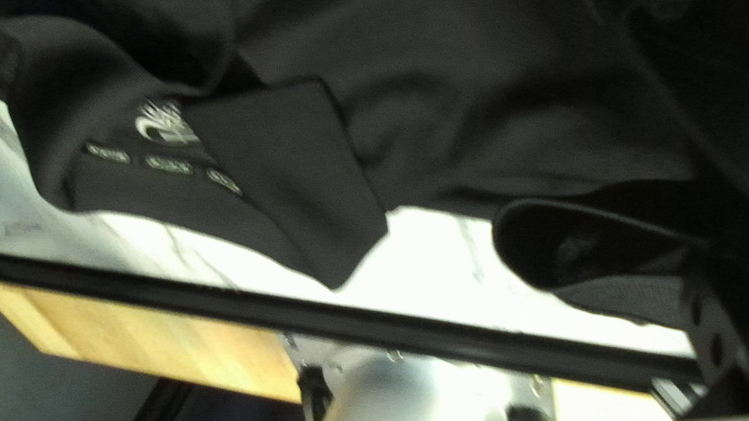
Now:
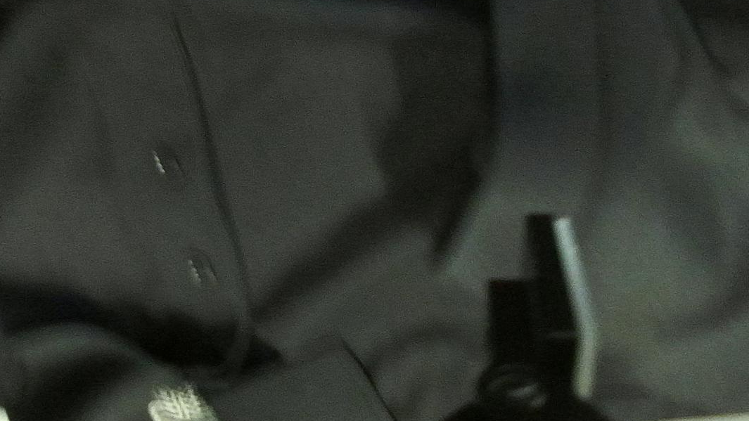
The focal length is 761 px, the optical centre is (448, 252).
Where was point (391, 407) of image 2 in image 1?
[360, 154]
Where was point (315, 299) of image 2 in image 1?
[298, 25]
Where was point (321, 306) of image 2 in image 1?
[303, 33]
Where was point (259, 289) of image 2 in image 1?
[244, 6]
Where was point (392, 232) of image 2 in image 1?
out of view
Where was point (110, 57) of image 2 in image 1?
out of view
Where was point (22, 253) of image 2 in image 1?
out of view
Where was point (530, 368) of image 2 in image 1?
on the gripper
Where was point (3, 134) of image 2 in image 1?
out of view
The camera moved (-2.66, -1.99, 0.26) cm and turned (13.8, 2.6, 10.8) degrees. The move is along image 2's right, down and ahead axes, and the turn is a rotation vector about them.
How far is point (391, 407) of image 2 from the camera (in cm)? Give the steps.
In image 1: (360, 154)
Lens distortion: small
With the camera's turn undone = (360, 154) rotated by (-13.8, -2.6, -10.8) degrees = (325, 359)
Disparity in x = 325 − 391 = -66 px
Pixels from centre = 325 − 448 = -123 px
Depth = (focal length × move right − pixels from centre × move ahead) / disparity = (761 × (-2.66) − (-123) × 0.26) / (-66) = (-2024.26 − (-31.98)) / (-66) = -1992.28 / (-66) = 30.2 cm
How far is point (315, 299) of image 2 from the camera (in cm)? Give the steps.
In image 1: (298, 25)
Lens distortion: small
With the camera's turn undone = (298, 25) rotated by (-13.8, -2.6, -10.8) degrees = (246, 246)
Disparity in x = 246 − 315 = -69 px
Pixels from centre = 246 − 448 = -202 px
Depth = (focal length × move right − pixels from centre × move ahead) / disparity = (761 × (-2.66) − (-202) × 0.26) / (-69) = (-2024.26 − (-52.52)) / (-69) = -1971.74 / (-69) = 28.6 cm
